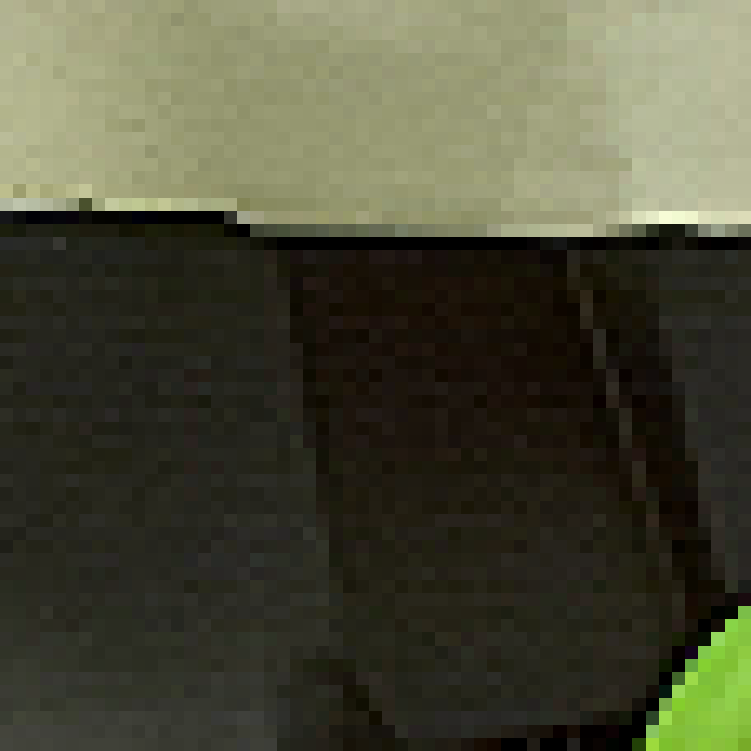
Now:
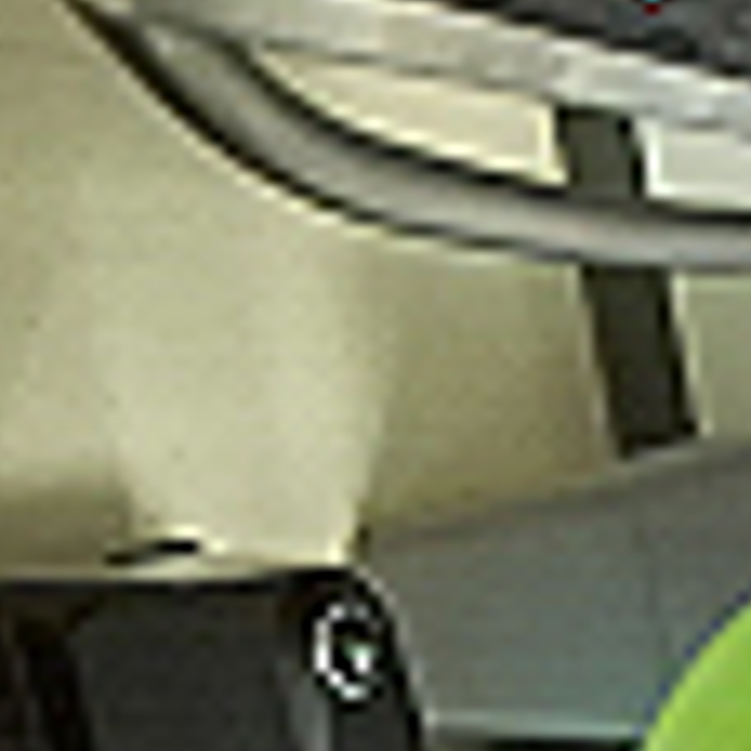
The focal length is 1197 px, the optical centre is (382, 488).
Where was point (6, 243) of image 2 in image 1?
out of view
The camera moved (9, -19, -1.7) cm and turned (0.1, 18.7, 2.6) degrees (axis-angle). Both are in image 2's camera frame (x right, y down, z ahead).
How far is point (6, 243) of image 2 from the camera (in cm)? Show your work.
In image 1: out of view, so can't triangulate
Depth by eye ≈ 94.1 cm
